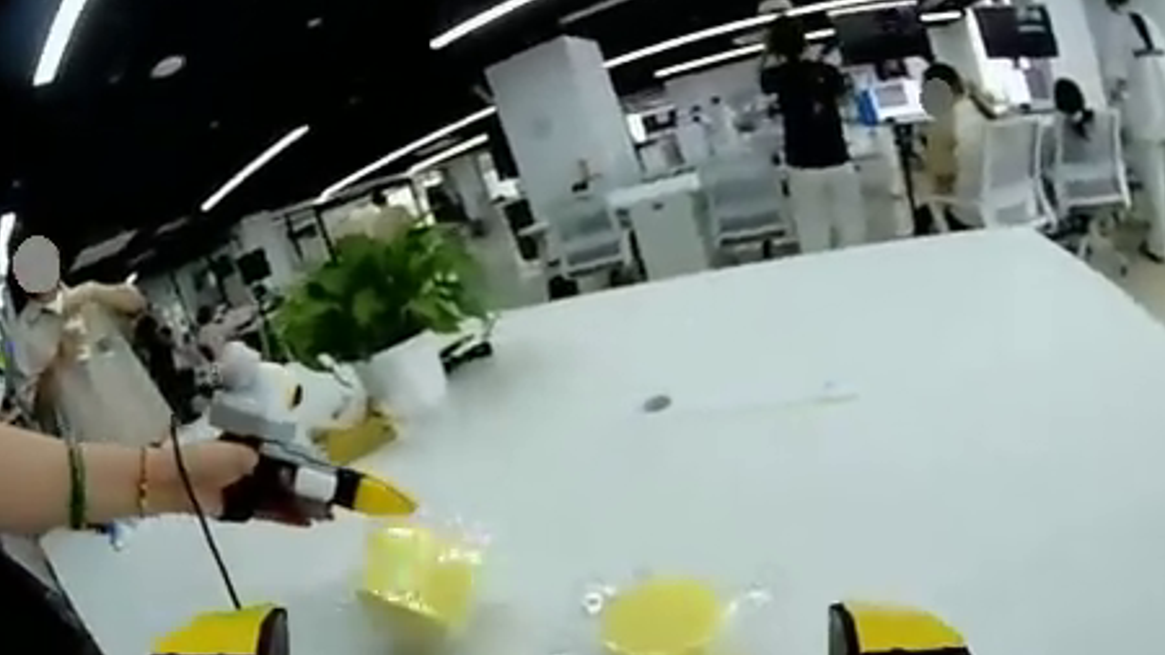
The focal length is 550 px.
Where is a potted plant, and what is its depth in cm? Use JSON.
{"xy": [379, 306], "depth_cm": 78.3}
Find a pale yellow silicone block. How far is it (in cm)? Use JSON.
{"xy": [661, 627], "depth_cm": 30.3}
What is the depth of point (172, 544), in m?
0.73
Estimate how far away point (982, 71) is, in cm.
431.8
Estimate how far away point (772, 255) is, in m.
3.14
